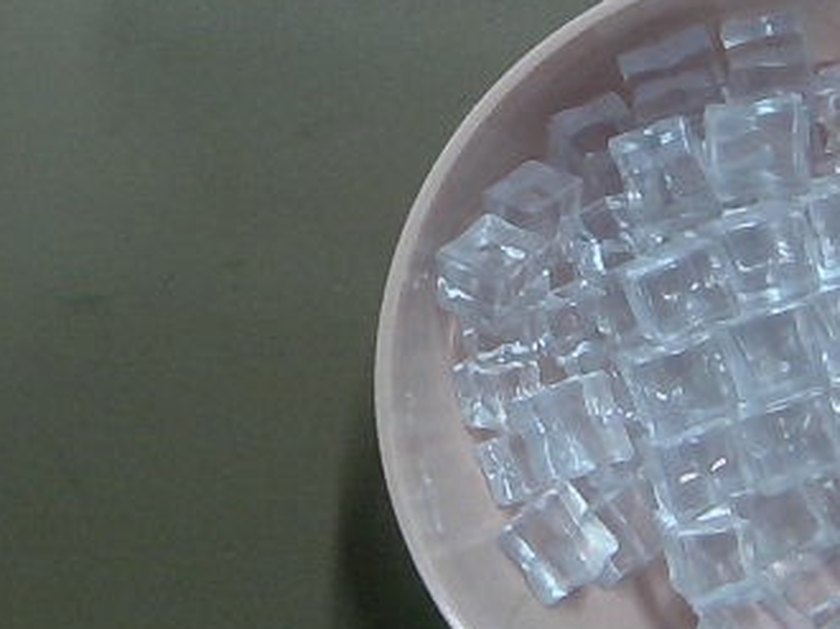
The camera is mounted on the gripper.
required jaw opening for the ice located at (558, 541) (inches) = 1
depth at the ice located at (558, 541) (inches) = 13
